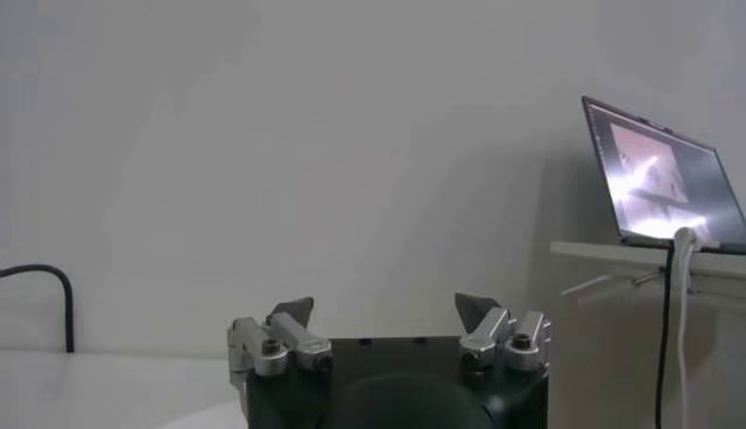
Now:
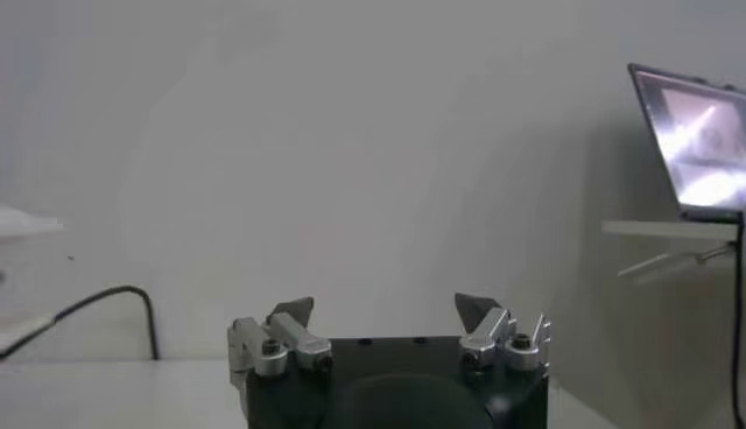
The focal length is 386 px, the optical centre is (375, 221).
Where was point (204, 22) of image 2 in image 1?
out of view
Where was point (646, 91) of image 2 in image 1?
[596, 123]
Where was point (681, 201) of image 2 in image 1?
[622, 228]
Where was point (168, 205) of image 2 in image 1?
[105, 182]
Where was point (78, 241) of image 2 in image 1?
out of view
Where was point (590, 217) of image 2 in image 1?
[539, 238]
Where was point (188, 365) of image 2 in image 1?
[107, 359]
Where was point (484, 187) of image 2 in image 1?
[441, 198]
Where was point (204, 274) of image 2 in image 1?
[138, 261]
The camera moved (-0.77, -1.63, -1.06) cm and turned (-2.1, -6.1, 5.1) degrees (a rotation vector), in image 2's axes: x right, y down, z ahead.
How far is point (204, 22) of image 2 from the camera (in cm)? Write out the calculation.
Match in image 1: out of view, so can't triangulate
Estimated depth: about 48.3 cm
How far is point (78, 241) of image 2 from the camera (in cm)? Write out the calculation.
Match in image 1: out of view, so can't triangulate
Estimated depth: about 47.2 cm
